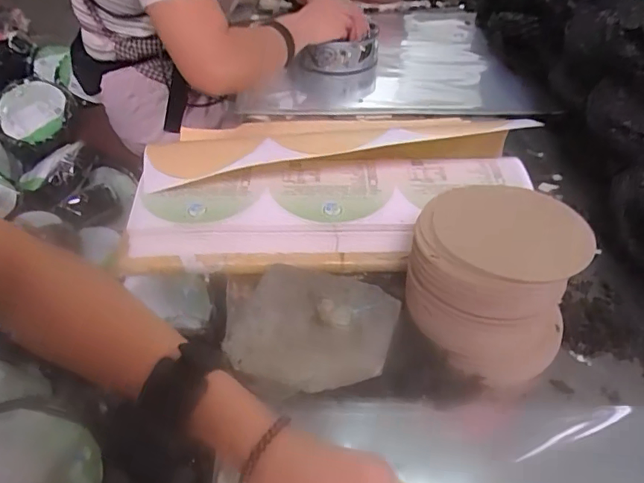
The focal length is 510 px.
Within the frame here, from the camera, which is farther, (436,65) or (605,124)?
(436,65)

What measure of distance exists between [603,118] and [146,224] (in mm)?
607

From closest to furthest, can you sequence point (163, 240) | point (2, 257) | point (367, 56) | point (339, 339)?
point (2, 257) < point (339, 339) < point (163, 240) < point (367, 56)

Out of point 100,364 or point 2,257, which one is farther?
point 100,364

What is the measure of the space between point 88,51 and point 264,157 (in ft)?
1.971

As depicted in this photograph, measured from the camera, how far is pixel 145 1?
0.800 meters

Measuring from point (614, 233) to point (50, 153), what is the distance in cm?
106.7

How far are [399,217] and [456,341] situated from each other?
0.173 meters

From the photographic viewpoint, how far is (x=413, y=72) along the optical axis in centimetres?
106.6

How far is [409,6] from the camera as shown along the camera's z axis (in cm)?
134.8

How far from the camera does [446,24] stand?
1.237 m

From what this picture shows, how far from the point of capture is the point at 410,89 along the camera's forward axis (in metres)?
1.107

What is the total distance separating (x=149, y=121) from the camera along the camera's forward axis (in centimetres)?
102.7

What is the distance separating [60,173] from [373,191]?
2.347 feet

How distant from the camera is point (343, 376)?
0.460m

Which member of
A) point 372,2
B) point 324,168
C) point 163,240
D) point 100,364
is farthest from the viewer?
point 372,2

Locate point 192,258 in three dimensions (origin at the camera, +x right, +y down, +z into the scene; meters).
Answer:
(-0.146, 0.019, 0.581)

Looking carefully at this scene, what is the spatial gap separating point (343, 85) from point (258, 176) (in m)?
0.483

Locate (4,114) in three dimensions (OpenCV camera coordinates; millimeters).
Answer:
(-697, -279, 1129)

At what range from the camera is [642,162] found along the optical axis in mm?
671

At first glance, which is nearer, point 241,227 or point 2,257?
point 2,257

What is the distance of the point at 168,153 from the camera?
1.046 meters

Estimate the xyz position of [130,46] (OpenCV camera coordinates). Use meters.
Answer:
(-0.350, -0.356, 0.946)
